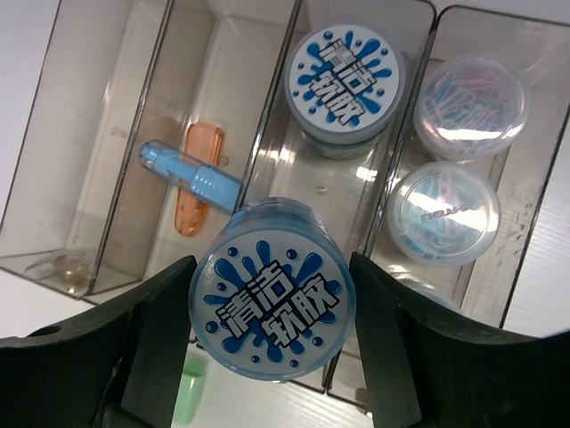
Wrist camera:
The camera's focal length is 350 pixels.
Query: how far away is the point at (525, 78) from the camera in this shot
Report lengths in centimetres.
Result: The point at (525, 78) lies at roughly 18.8 centimetres from the camera.
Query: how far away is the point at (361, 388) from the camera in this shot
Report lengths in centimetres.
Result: The point at (361, 388) lies at roughly 21.3 centimetres from the camera.
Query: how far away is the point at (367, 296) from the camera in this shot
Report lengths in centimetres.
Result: The point at (367, 296) lies at roughly 11.6 centimetres from the camera.
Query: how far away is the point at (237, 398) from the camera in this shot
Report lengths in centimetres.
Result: The point at (237, 398) lies at roughly 26.8 centimetres from the camera.
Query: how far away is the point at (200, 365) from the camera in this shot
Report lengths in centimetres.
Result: The point at (200, 365) lies at roughly 27.0 centimetres from the camera.
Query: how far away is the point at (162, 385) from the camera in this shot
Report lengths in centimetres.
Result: The point at (162, 385) lies at roughly 10.2 centimetres from the camera.
